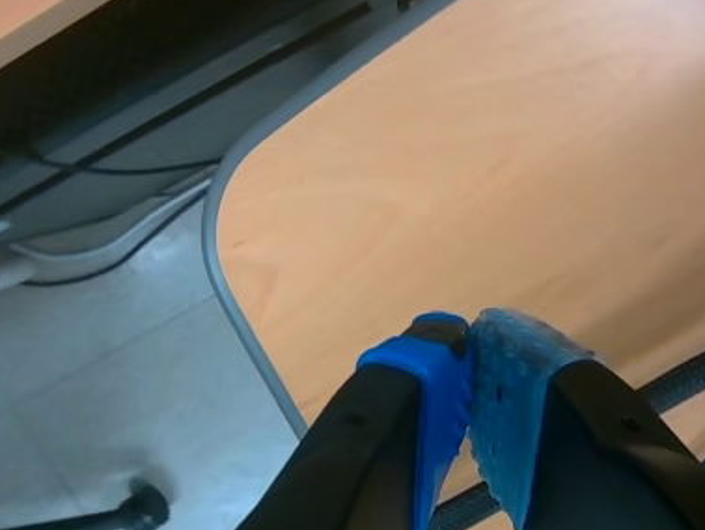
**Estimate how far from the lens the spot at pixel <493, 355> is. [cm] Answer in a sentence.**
Seen from the camera, the spot at pixel <493, 355> lies at a depth of 12.0 cm.

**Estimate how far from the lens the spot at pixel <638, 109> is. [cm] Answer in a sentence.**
Seen from the camera, the spot at pixel <638, 109> lies at a depth of 28.5 cm.

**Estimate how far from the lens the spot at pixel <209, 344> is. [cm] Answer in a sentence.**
Seen from the camera, the spot at pixel <209, 344> lies at a depth of 108.5 cm.

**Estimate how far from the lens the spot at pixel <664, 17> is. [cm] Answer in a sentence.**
Seen from the camera, the spot at pixel <664, 17> lies at a depth of 28.0 cm.

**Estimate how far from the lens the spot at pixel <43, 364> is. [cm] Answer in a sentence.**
Seen from the camera, the spot at pixel <43, 364> lies at a depth of 111.9 cm.

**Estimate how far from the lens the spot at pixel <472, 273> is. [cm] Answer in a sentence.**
Seen from the camera, the spot at pixel <472, 273> lies at a depth of 30.2 cm.

